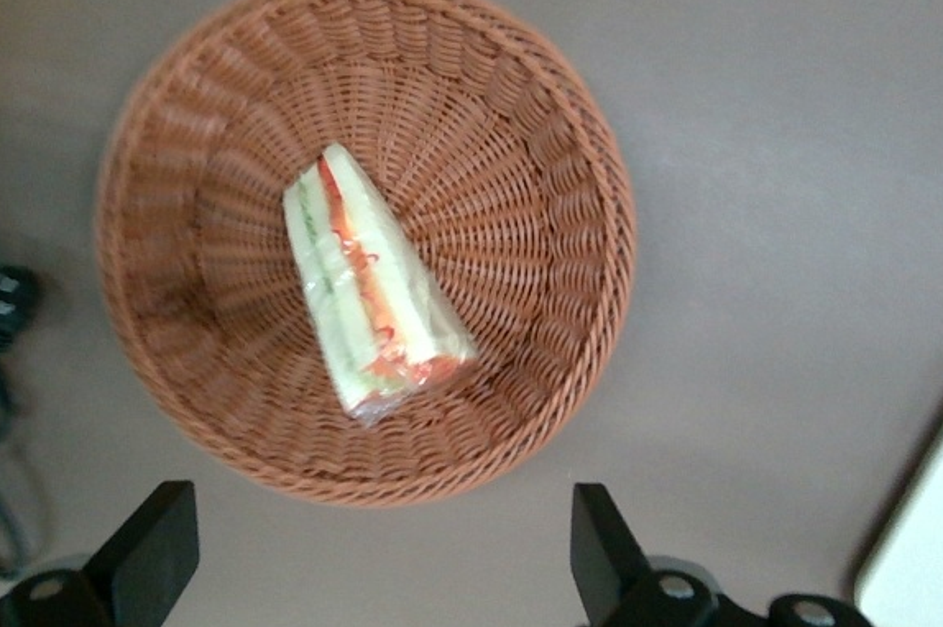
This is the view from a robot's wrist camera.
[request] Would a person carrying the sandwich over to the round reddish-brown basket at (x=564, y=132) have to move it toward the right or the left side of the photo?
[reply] right
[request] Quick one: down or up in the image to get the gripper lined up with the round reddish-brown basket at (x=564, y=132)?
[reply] up
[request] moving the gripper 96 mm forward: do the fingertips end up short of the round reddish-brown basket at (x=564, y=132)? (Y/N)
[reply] Y
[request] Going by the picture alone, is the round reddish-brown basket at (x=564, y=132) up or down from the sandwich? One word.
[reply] up
